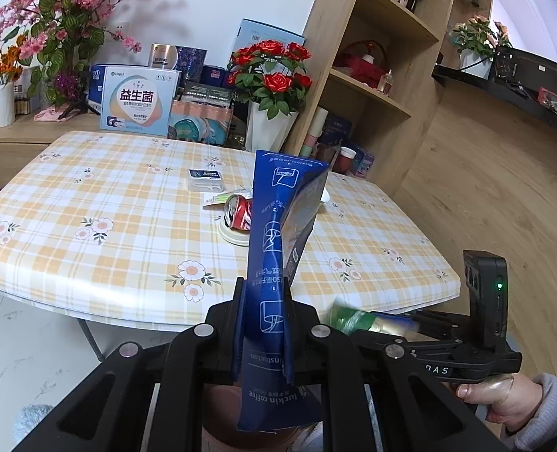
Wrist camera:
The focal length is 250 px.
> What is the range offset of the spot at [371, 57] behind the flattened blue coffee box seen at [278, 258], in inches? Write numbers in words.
Twenty-nine inches
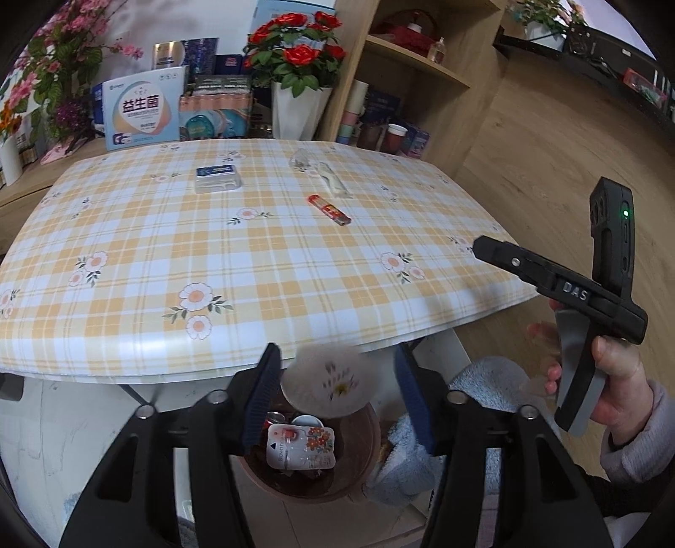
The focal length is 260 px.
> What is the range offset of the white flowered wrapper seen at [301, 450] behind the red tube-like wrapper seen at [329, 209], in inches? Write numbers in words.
Three inches
